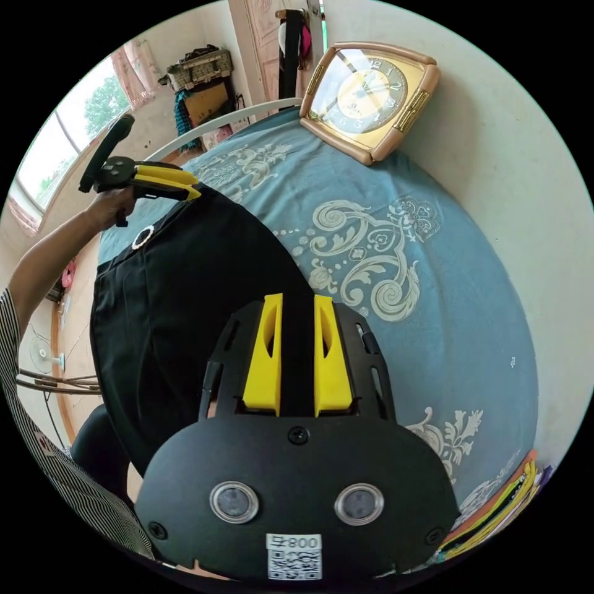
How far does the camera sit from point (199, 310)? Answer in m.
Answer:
about 0.27 m
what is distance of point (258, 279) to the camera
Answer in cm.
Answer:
about 28 cm
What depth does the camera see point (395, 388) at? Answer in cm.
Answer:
about 23 cm
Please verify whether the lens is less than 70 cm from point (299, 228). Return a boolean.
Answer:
true
